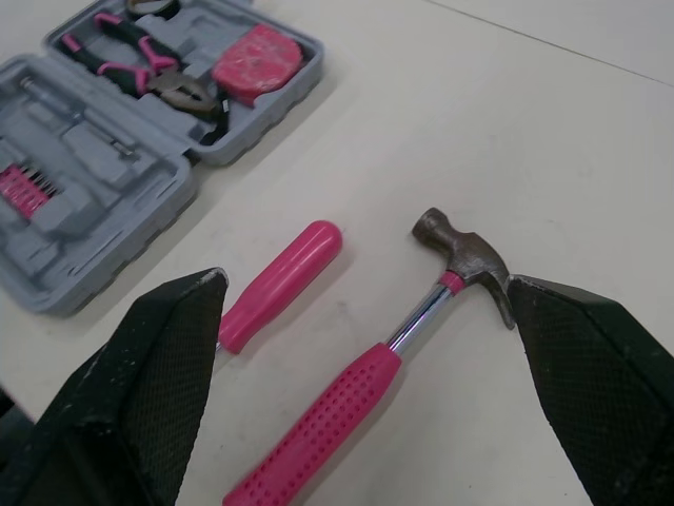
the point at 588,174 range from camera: 238 millimeters.
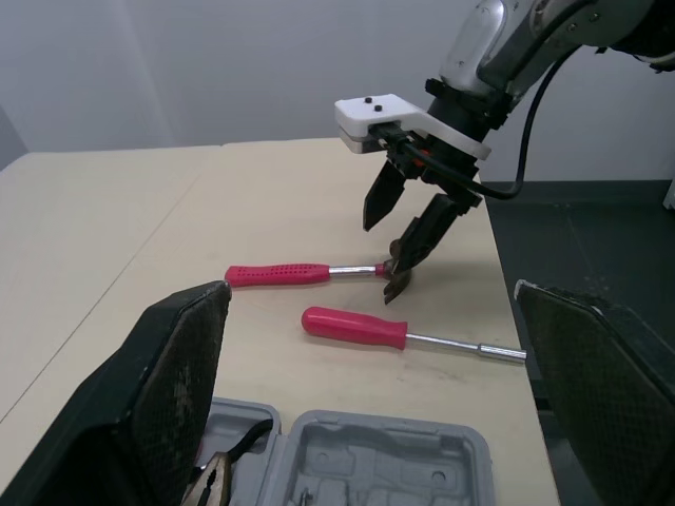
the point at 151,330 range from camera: 70 millimeters.
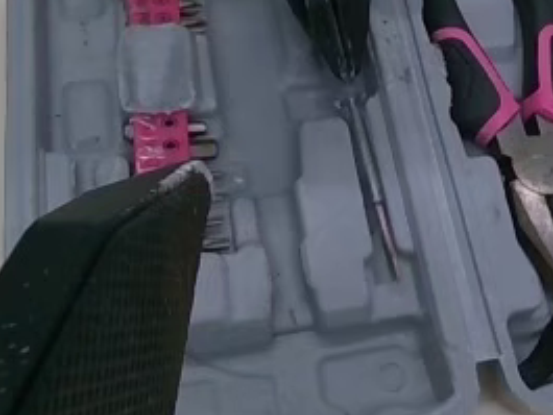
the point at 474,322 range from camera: 231 millimeters.
